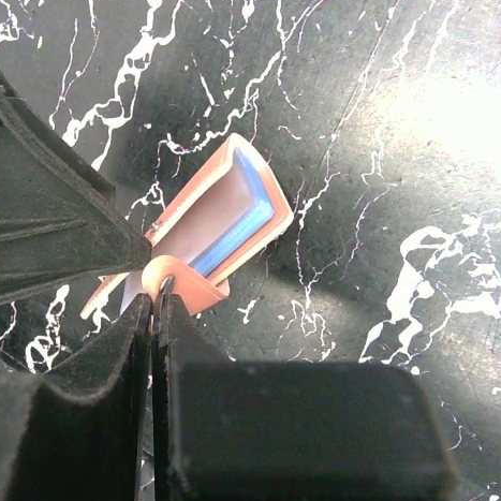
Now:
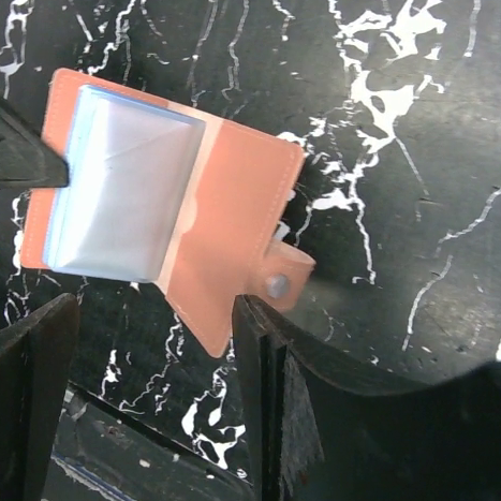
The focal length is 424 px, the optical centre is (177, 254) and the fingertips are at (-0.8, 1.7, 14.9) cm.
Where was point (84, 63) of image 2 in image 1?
[202, 127]
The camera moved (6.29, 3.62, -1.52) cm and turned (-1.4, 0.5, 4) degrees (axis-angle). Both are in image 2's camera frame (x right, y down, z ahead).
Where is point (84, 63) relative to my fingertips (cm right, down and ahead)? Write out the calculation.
Match in image 1: (202, 127)
Lens distortion: small
With the camera's turn undone = (202, 127) rotated by (1.4, -0.5, -4) degrees = (189, 114)
Parallax in x = 189 - 84 = 105 px
Pixels from centre = 189 - 177 = 12 px
Depth = (focal length * move right - pixels from centre * move ahead) / parallax = (424 * 6.29 - 12 * (-1.52)) / 105 = (2666.96 - (-18.24)) / 105 = 2685.2 / 105 = 25.6 cm
Right of the camera = (x - centre x) * depth / focal length = (84 - 177) * 25.6 / 424 = -5.6 cm
Down from the camera = (y - centre y) * depth / focal length = (63 - 254) * 25.6 / 424 = -11.5 cm
From the fingertips = (right, down, depth) - fingertips = (-5.6, -11.5, 25.6) - (-0.8, 1.7, 14.9) = (-4.8, -13.2, 10.7) cm
Is that point where the fingertips would close? no
